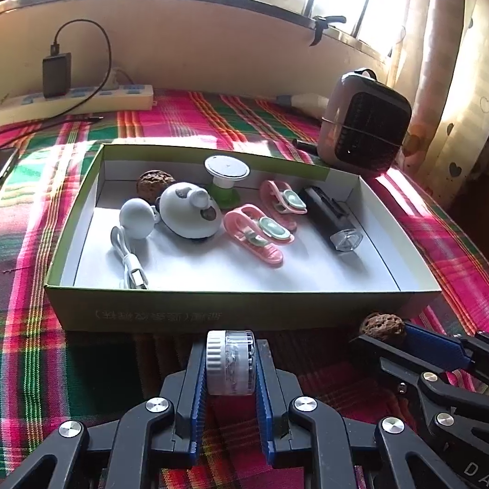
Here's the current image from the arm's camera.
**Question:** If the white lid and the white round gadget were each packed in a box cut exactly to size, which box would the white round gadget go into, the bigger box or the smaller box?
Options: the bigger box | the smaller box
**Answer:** the bigger box

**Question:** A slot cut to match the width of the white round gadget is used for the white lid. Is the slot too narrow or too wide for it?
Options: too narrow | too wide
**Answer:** too wide

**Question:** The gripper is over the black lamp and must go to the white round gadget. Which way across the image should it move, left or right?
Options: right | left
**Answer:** left

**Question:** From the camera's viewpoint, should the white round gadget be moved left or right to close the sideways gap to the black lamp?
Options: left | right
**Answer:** right

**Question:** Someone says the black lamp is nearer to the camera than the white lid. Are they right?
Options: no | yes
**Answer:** no

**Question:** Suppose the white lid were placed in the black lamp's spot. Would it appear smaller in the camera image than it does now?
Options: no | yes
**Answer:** yes

